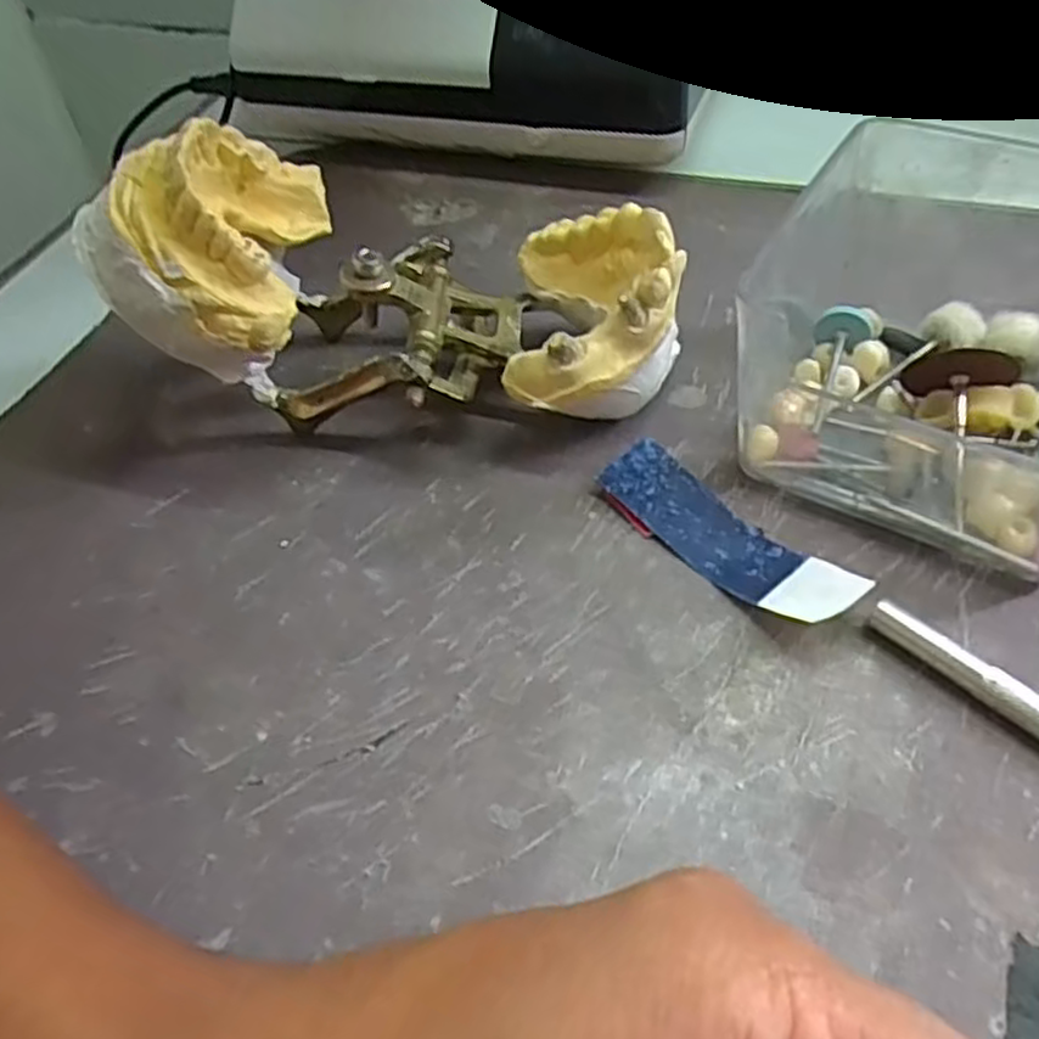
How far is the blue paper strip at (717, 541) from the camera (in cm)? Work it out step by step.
Endpoints: (608, 464), (841, 614)
Physical size ≈ 7.2 cm
Size in pixels = √((841 - 608)² + (614 - 464)²) = 277 px
Focal length ≈ 850 px
Distance = focal length × physical size / size in pixels = 850 × 7.2 / 277 = 22.1 cm
